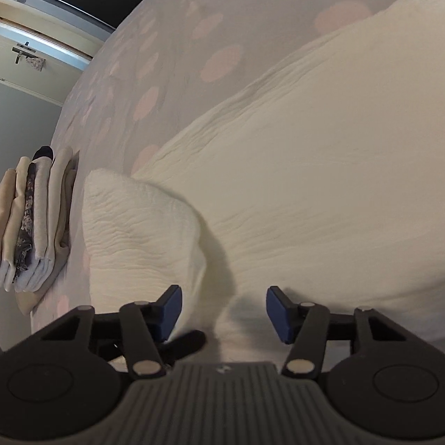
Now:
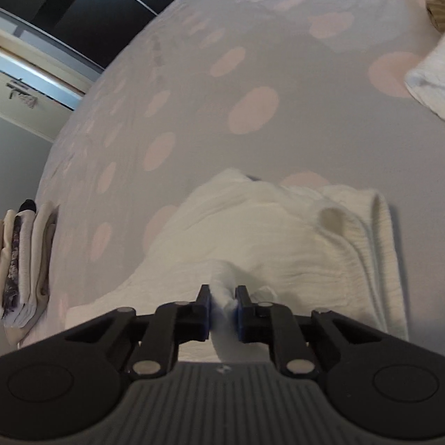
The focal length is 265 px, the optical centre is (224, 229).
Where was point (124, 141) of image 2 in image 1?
[166, 65]
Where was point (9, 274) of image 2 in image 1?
[22, 226]
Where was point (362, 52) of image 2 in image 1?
out of view
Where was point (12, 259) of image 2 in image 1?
[26, 209]
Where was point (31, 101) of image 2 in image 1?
[40, 63]
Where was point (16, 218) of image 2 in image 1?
[31, 165]
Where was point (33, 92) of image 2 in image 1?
[41, 55]
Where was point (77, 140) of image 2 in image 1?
[98, 85]
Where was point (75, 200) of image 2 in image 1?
[101, 137]
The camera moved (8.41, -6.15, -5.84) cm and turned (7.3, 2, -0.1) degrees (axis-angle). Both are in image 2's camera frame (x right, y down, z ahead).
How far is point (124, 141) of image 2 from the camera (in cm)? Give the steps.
Same point in image 1: (166, 65)
Lens distortion: too large to triangulate
Depth ~ 48.5 cm
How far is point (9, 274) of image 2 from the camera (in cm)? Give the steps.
Same point in image 1: (22, 226)
Lens distortion: too large to triangulate
Depth ~ 46.9 cm
